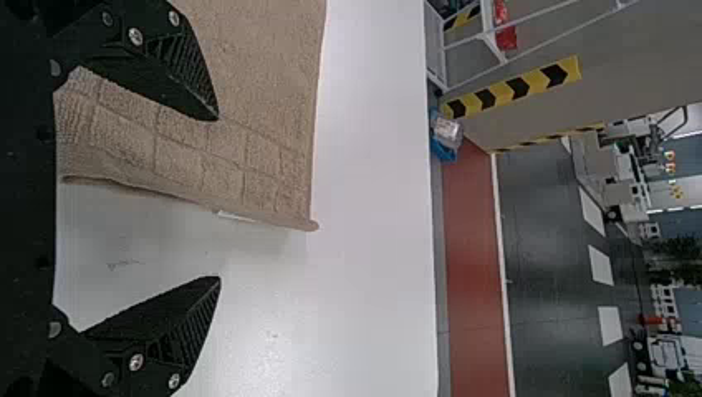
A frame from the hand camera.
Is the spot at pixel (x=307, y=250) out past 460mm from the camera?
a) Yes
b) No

b) No

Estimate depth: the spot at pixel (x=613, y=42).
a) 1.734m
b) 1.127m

a) 1.734m

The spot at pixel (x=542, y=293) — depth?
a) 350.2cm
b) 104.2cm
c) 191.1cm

a) 350.2cm

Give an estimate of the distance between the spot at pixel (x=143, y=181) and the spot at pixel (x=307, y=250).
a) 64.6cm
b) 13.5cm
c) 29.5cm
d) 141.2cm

b) 13.5cm

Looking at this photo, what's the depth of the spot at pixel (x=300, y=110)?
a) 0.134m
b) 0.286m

b) 0.286m

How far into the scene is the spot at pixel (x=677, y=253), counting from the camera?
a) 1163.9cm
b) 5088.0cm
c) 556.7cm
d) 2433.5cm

a) 1163.9cm

